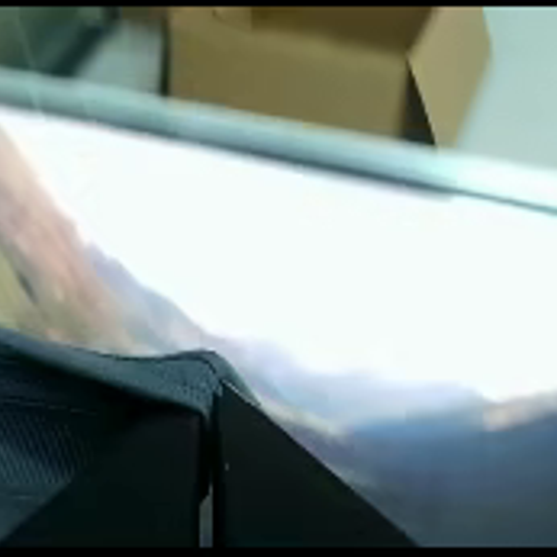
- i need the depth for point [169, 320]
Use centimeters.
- roughly 96.9 centimeters
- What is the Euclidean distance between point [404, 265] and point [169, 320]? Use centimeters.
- roughly 32.9 centimeters
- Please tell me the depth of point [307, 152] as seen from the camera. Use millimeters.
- roughly 1208 millimeters
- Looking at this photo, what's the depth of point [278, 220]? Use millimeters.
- roughly 1106 millimeters
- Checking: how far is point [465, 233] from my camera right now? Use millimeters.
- roughly 1072 millimeters
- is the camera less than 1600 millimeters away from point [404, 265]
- yes
